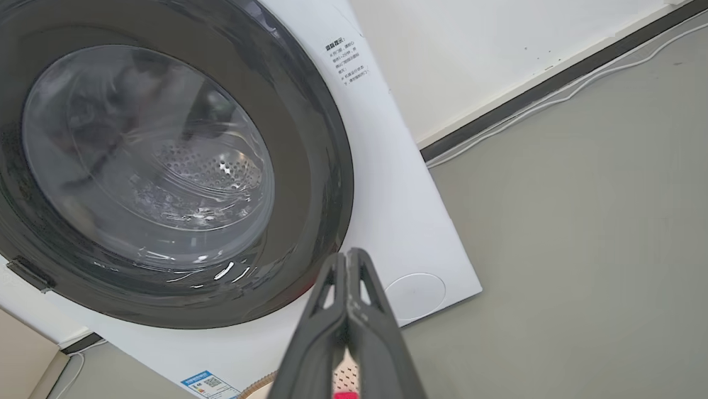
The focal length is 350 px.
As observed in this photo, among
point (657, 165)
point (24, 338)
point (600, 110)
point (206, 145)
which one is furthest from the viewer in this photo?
point (24, 338)

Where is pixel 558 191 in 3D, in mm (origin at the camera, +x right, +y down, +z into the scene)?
(427, -16, 735)

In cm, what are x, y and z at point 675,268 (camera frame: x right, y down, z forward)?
(46.8, 9.9, 49.5)

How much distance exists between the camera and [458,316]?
612mm

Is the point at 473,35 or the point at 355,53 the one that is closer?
the point at 355,53

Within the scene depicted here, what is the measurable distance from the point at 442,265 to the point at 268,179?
31.4cm

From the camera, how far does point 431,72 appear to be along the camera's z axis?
1.00 metres

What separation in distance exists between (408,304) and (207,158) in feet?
1.34

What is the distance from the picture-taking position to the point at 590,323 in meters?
0.49

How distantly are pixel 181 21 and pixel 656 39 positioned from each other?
123.8cm

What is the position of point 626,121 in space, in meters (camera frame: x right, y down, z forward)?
(0.614, -0.174, 0.799)

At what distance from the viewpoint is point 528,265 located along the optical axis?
626 millimetres

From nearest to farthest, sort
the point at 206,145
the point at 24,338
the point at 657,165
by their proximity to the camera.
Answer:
the point at 206,145, the point at 657,165, the point at 24,338

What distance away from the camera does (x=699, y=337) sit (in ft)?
1.35

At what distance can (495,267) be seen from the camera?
66.1cm

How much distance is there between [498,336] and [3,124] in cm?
72.2

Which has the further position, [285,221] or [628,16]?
[628,16]

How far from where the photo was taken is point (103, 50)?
0.36 meters

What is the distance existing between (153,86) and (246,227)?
0.21 meters

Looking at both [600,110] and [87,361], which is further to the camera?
[87,361]

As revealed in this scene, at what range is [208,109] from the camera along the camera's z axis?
1.398 feet

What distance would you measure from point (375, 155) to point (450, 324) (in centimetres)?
35.1

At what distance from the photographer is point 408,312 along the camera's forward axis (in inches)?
24.22
